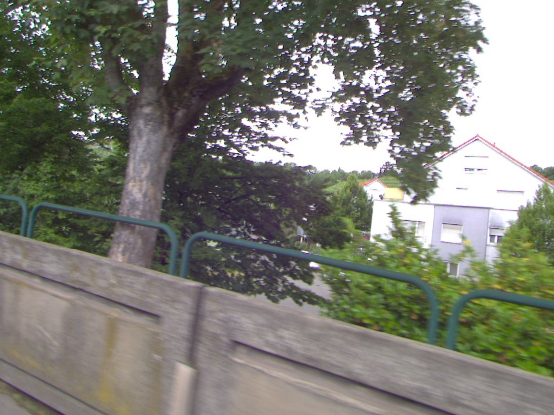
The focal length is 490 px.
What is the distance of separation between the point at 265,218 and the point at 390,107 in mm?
4227

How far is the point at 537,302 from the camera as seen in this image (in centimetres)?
429

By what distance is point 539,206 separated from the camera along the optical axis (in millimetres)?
30889

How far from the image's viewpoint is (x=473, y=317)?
495 cm

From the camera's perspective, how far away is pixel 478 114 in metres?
9.37

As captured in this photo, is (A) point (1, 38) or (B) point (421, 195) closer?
(B) point (421, 195)

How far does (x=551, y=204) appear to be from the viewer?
100 feet

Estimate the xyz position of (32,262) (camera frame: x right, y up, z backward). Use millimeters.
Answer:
(-4059, -879, -8197)

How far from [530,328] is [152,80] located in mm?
5193

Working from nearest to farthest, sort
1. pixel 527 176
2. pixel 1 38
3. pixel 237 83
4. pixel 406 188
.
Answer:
1. pixel 406 188
2. pixel 237 83
3. pixel 1 38
4. pixel 527 176

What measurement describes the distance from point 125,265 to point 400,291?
358 centimetres

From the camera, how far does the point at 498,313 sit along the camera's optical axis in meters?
4.49

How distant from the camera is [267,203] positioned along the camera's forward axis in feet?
32.1

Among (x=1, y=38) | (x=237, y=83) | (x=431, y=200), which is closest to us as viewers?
(x=431, y=200)

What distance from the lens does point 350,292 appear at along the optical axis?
5184mm

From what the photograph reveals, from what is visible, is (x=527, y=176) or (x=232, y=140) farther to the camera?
(x=527, y=176)

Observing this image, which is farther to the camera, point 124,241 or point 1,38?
point 1,38

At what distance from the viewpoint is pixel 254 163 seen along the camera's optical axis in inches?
399

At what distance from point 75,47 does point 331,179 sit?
718 centimetres

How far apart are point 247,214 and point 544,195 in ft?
91.7

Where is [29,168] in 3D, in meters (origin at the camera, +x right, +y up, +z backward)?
(-4.55, 0.70, -9.07)

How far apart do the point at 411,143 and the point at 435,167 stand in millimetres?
786

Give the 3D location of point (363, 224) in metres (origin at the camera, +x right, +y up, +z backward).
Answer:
(8.50, -1.66, -48.50)
